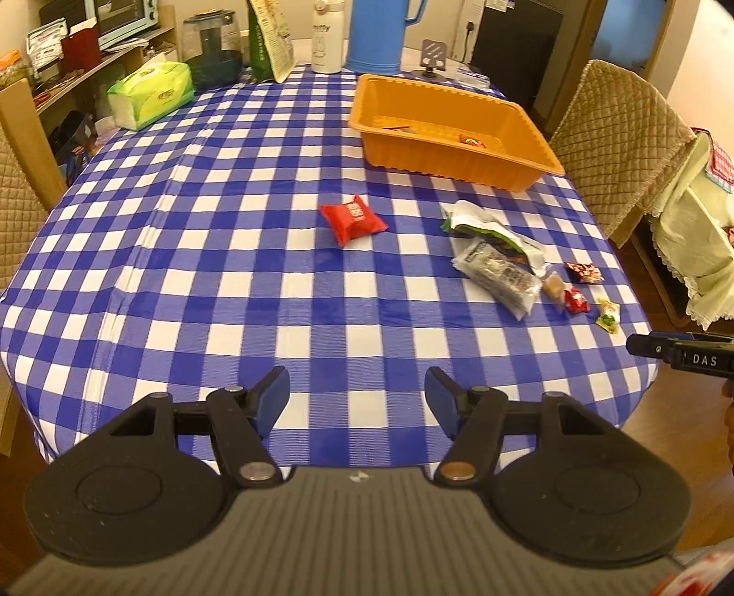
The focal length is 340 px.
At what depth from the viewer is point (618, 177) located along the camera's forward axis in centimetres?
69.8

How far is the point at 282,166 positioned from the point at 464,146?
8.53 inches

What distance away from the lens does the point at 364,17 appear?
549 millimetres

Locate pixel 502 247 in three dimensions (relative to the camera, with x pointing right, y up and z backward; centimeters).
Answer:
(14.6, 4.4, -32.6)

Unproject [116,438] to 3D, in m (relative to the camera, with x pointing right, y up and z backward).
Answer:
(-0.057, -0.035, -0.060)

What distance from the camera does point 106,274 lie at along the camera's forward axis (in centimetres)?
27.6

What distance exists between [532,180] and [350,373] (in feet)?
1.113

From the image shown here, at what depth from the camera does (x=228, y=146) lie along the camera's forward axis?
41.8 cm

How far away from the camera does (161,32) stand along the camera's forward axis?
931 millimetres

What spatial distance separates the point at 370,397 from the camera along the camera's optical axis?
238mm

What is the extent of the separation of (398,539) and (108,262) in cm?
36.4

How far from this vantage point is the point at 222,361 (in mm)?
242

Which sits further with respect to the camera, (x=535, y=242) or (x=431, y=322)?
(x=535, y=242)

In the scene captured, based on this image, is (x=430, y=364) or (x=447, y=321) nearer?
(x=430, y=364)

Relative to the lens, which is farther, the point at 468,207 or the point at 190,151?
the point at 190,151

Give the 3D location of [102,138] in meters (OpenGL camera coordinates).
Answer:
(-0.910, 0.544, -0.878)

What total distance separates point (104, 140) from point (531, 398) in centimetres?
135.8

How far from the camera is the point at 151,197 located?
13.54 inches

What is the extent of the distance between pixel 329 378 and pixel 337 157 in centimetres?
28.8

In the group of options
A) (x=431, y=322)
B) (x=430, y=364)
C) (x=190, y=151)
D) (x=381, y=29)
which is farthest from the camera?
(x=381, y=29)

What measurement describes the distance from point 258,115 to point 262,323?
38.5 centimetres

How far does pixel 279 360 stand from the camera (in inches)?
9.79

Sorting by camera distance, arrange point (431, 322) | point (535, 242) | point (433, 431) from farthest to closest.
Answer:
point (535, 242)
point (431, 322)
point (433, 431)
